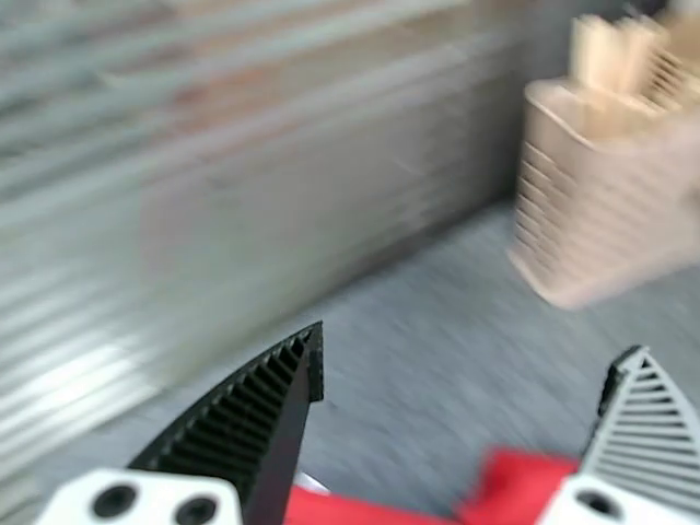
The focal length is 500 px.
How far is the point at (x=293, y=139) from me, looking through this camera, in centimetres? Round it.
Depth: 33 centimetres.
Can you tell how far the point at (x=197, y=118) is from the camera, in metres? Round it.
About 0.29 metres.
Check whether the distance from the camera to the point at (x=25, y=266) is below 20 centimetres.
No.
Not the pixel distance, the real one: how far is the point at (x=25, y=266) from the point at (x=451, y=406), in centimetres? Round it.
28 centimetres
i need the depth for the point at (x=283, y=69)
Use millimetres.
Its depth is about 301 millimetres.
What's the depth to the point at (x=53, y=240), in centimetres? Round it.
The point at (x=53, y=240) sits about 30 centimetres away.
